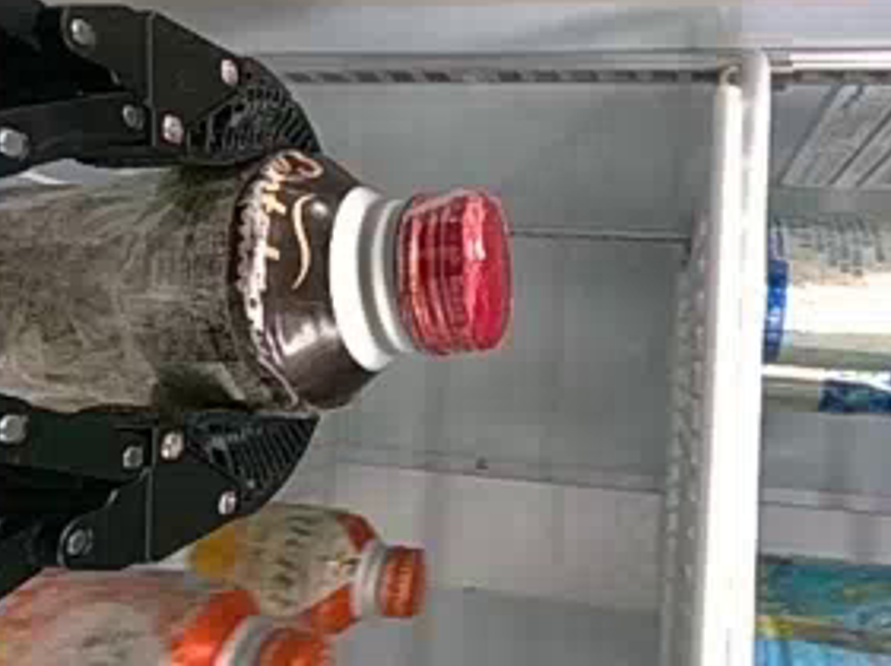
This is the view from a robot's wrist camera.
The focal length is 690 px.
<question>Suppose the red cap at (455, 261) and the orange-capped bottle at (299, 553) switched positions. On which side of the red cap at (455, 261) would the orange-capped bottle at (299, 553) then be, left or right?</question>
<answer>right</answer>
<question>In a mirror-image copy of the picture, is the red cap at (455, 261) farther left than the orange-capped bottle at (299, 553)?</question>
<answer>yes</answer>
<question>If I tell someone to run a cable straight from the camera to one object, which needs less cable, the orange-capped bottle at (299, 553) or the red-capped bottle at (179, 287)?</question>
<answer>the red-capped bottle</answer>
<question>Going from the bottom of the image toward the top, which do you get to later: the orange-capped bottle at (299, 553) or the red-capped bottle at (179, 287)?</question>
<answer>the red-capped bottle</answer>
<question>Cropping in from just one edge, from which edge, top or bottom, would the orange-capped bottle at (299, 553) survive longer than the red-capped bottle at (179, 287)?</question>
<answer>top</answer>
